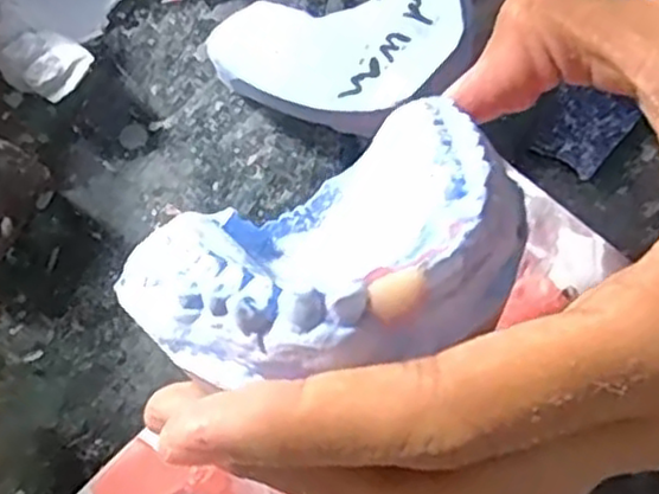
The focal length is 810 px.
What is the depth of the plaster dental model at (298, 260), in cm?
14.4
